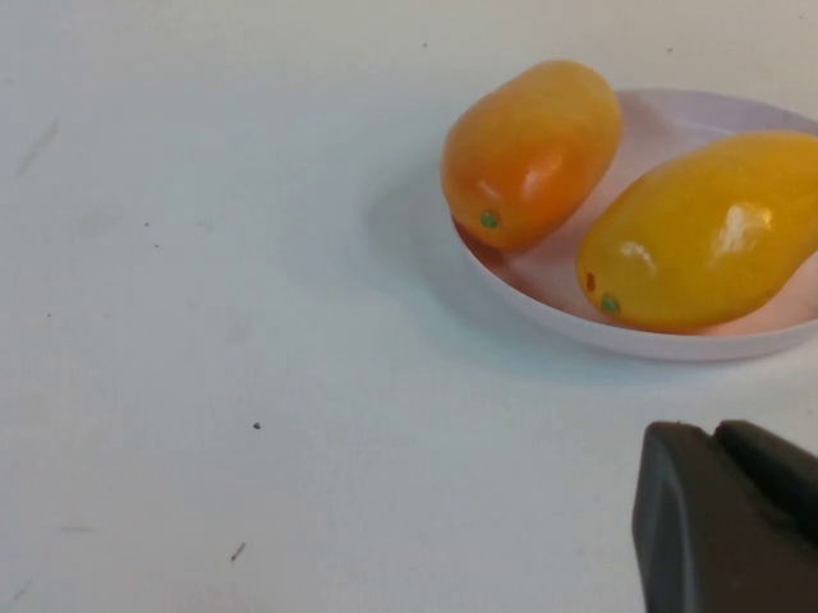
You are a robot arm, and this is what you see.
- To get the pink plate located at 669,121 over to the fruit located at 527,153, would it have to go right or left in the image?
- left
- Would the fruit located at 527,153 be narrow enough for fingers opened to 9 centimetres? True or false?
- true
